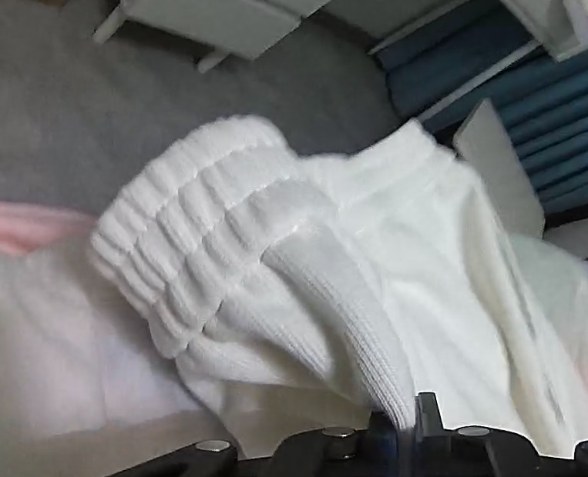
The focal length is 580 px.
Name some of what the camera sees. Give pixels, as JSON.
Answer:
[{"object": "elastic waistband", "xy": [205, 214]}]

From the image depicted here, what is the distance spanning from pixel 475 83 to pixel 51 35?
129.9cm

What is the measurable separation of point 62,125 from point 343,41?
122.9 cm

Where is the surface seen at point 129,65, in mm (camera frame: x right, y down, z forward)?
(-384, -393, 1238)

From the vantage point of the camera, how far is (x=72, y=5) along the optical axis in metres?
1.169

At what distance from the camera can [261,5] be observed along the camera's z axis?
3.752ft

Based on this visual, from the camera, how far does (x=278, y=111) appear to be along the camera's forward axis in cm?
156.7

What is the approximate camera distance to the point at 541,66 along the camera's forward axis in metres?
1.735

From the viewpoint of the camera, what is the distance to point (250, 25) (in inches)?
47.27

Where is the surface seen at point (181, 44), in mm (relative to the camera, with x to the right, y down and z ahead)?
(-297, -489, 1386)

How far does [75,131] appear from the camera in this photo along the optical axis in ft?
3.518

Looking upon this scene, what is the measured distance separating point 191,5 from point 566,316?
3.039ft

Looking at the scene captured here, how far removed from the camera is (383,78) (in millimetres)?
2107

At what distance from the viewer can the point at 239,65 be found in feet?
4.970

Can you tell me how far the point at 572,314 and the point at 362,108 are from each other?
145.1cm
